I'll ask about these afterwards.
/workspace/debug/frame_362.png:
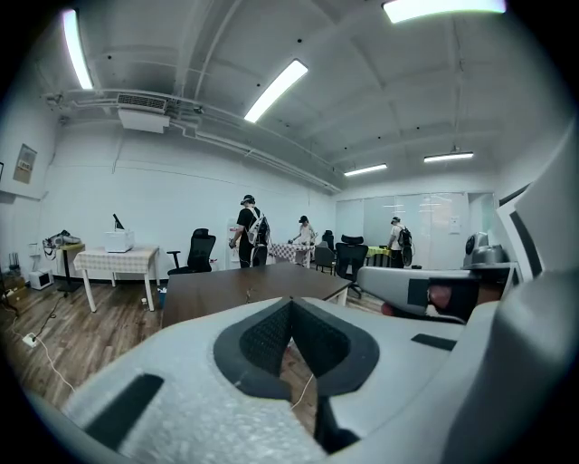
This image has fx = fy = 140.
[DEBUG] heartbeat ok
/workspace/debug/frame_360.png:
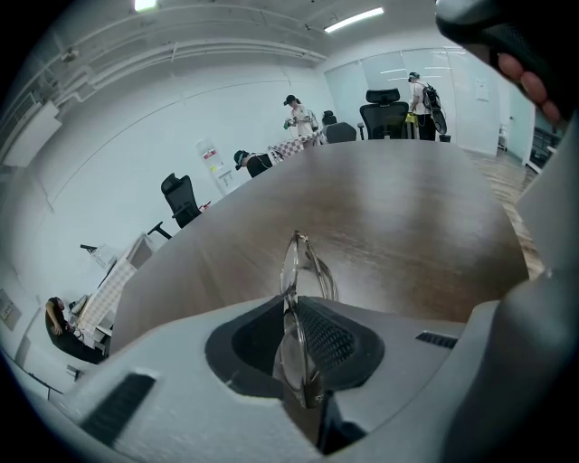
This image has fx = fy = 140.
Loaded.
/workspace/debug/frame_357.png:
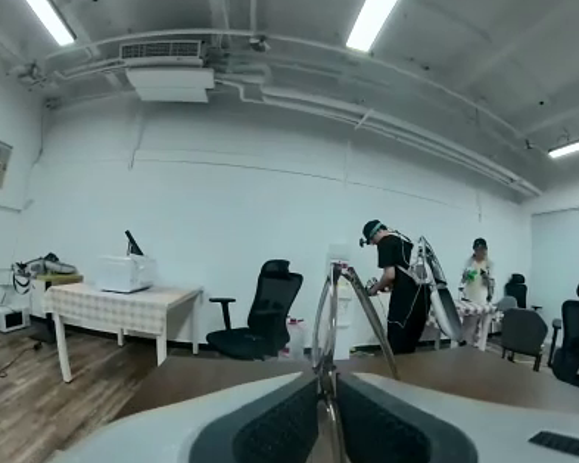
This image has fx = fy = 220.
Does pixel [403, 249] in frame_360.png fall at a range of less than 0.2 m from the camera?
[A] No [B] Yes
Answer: [B]
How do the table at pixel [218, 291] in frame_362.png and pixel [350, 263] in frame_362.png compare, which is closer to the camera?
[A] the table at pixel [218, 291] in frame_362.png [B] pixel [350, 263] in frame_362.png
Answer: [A]
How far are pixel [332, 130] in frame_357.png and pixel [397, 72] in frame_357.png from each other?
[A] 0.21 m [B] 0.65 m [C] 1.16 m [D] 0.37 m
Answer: [C]
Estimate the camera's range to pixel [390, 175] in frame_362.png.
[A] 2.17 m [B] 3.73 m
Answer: [B]
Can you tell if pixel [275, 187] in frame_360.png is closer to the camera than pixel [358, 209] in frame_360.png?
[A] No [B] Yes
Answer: [A]
